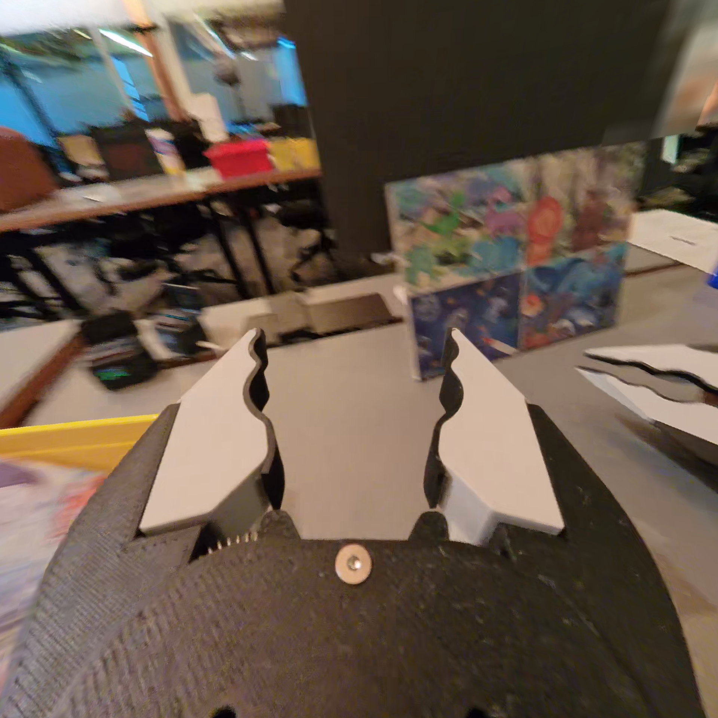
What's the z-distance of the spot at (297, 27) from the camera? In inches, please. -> 10.9 in
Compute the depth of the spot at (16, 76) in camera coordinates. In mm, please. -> 1871 mm
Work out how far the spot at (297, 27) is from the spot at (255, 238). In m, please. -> 1.738 m
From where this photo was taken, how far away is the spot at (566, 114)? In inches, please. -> 13.3 in
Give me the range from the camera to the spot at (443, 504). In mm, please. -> 74 mm
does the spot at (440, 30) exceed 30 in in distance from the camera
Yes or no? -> no
